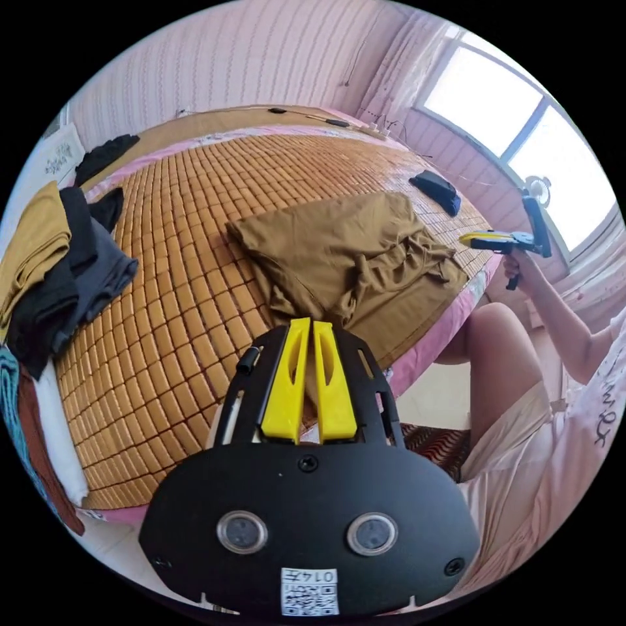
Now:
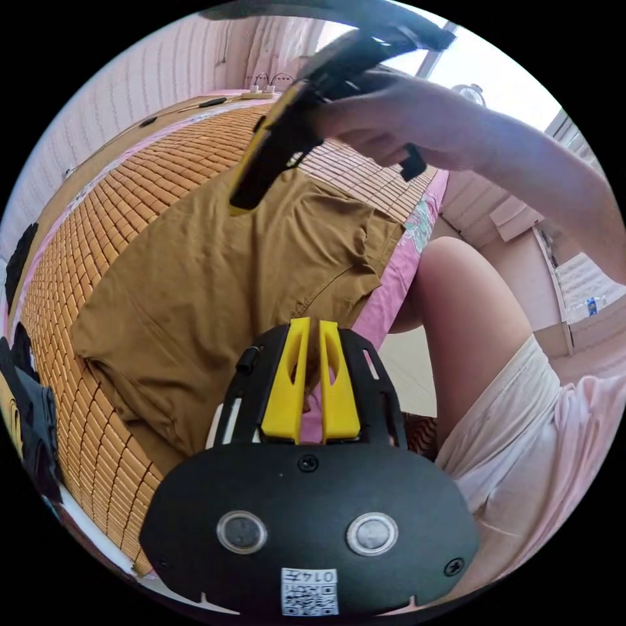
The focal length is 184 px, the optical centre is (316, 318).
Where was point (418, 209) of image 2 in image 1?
[479, 275]
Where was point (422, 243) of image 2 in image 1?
[477, 298]
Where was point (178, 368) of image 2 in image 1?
[347, 300]
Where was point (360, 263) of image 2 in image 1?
[449, 291]
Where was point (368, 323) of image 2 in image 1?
[445, 327]
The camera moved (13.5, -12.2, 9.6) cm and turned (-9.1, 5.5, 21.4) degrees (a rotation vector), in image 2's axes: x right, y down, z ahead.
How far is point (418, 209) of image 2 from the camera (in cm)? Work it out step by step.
In image 1: (479, 275)
Lens distortion: too large to triangulate
Depth ≈ 31.1 cm
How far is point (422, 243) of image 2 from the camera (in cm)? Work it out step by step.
In image 1: (477, 298)
Lens distortion: too large to triangulate
Depth ≈ 29.8 cm
